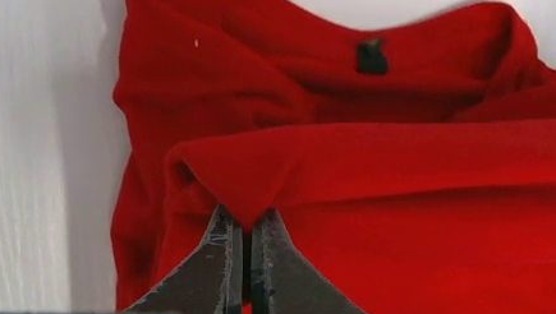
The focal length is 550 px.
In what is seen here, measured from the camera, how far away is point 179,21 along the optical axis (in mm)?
189

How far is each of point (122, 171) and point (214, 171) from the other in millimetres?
80

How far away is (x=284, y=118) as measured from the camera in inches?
8.43

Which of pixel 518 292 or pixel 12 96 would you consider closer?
pixel 12 96

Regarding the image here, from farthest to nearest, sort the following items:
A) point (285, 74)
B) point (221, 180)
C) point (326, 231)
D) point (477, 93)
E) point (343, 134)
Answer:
1. point (477, 93)
2. point (285, 74)
3. point (326, 231)
4. point (343, 134)
5. point (221, 180)

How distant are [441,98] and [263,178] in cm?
15.1

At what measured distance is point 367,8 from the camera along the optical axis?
0.243 metres

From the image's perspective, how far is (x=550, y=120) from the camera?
0.226m

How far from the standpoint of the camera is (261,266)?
0.321ft

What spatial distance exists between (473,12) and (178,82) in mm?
153

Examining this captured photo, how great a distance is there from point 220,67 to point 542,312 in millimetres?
233

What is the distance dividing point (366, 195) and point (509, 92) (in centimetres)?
14.3

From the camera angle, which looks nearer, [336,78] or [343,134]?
[343,134]

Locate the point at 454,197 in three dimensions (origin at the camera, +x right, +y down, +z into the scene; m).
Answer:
(0.065, 0.015, 0.208)

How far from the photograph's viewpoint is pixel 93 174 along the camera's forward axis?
20.1cm

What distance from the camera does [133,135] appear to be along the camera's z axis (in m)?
0.197

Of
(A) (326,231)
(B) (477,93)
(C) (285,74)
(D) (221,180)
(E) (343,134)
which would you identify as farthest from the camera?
(B) (477,93)

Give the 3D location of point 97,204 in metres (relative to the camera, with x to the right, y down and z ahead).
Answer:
(-0.068, 0.018, 0.205)

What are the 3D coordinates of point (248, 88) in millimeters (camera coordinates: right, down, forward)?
(-11, -25, 204)

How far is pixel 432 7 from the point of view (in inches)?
10.28

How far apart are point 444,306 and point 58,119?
201mm

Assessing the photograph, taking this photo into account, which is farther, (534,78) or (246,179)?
(534,78)

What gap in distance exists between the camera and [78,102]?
0.632ft
